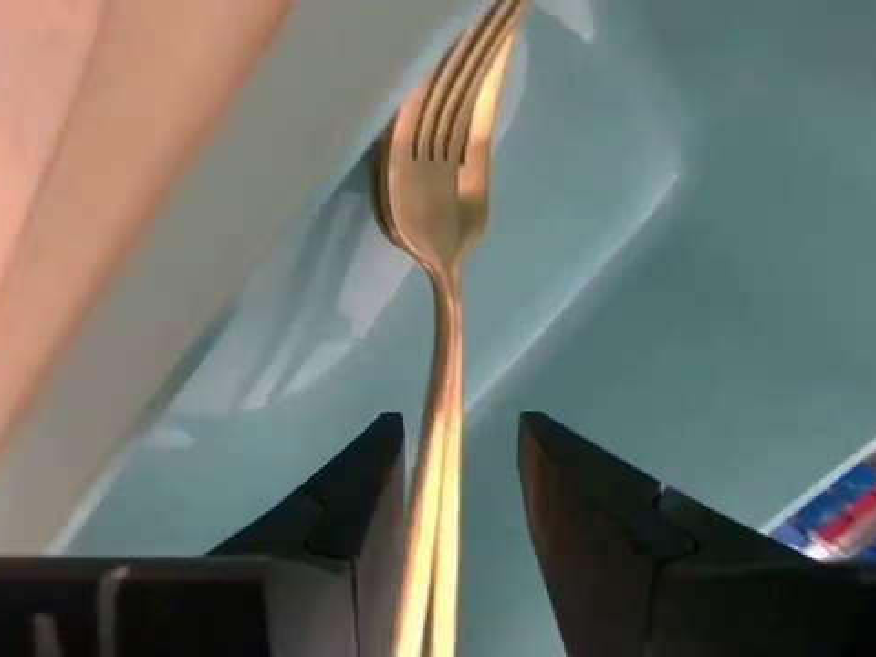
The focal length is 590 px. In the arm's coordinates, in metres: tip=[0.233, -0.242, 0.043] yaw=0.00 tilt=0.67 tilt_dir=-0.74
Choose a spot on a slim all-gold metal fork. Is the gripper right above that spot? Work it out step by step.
Slim all-gold metal fork: at (446, 256)
Going straight down, the gripper lands at: (438, 392)
Gap right in the picture ≈ 0.008 m
Gap up in the picture ≈ 0.022 m
Picture right, in the arm's axes = (cos(yaw), sin(yaw)) = (cos(0.00), sin(0.00)) = (1.000, 0.000)
Picture up, in the arm's axes = (-sin(yaw), cos(yaw)) = (0.000, 1.000)
Move = gap right × picture right + gap up × picture up = 0.008 × (1.000, 0.000) + 0.022 × (0.000, 1.000) = (0.008, 0.022) m
New position = tip + move = (0.233, -0.242) + (0.008, 0.022) = (0.241, -0.220) m
Distance to move = √(0.008² + 0.022²) = 0.023 m
Lined up (within 0.02 m)? 0.023 ≥ 0.02, so no
